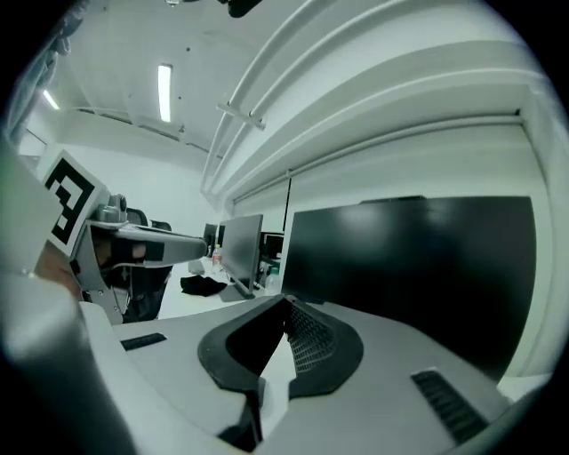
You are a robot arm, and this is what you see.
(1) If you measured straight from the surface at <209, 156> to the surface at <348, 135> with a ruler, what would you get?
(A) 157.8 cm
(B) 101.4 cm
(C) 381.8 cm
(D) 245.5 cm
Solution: (A)
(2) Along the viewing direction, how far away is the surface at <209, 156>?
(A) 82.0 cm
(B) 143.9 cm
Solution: (B)
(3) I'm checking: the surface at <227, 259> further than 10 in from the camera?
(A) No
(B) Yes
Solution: (B)
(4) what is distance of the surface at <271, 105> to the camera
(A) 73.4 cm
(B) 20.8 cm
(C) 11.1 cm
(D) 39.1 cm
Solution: (A)
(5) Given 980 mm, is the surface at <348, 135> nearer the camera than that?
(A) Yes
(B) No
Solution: (A)
